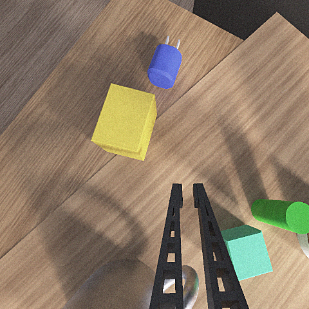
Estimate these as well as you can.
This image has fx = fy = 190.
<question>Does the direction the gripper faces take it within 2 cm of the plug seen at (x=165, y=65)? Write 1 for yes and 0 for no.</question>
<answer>0</answer>
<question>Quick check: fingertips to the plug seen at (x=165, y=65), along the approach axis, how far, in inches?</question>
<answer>I'd say 4.7 in.</answer>
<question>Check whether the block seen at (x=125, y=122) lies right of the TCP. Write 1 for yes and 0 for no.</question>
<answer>0</answer>
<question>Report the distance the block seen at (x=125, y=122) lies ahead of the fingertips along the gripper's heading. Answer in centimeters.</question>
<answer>5.5 cm.</answer>
